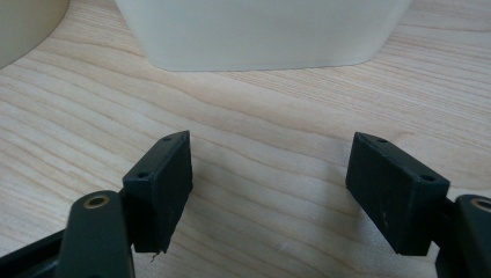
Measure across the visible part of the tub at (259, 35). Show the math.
Physical span ≈ 10.9 cm
Edges: (134, 35), (388, 35)
Span in the image = 388 − 134 = 254 px
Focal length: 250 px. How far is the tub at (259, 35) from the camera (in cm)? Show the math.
Depth = focal length × physical span ÷ span in the image = 250 × 10.9 ÷ 254 = 10.7 cm
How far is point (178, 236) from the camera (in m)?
0.097
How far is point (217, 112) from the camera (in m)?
0.125
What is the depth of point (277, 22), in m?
0.097
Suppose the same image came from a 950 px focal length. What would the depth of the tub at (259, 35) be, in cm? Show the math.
Depth = focal length × physical span ÷ span in the image = 950 × 10.9 ÷ 254 = 40.8 cm
